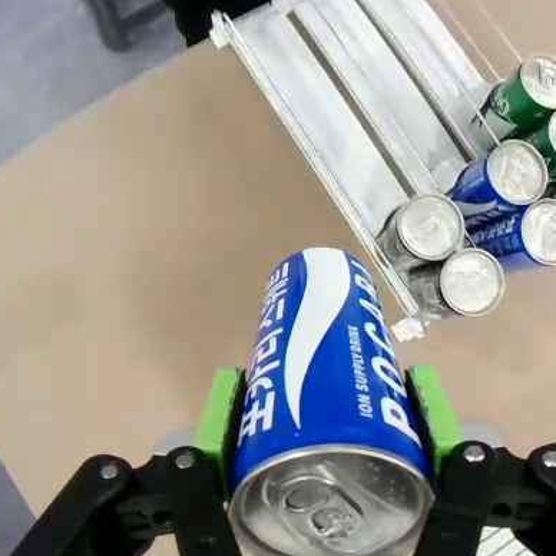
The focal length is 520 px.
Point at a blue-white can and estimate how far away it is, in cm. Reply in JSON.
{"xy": [503, 184], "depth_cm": 37.8}
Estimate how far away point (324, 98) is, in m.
0.517
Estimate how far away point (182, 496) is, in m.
0.089
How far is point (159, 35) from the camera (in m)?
1.469
